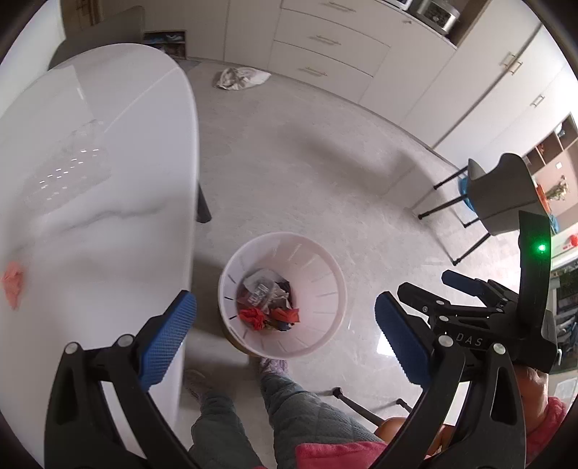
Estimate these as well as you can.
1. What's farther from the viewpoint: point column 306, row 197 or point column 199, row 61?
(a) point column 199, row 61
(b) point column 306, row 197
a
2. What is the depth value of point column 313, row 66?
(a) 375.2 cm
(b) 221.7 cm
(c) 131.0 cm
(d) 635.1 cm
c
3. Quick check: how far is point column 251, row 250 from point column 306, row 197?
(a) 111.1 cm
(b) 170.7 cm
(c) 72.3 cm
c
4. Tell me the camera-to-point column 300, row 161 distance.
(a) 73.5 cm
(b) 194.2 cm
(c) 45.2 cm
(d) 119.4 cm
d
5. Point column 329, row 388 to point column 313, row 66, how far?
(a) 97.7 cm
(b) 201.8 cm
b
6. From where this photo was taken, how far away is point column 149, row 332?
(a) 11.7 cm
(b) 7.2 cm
b
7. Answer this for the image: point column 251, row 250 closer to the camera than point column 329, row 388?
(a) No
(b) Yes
b
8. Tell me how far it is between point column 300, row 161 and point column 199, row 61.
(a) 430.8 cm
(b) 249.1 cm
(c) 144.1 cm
c
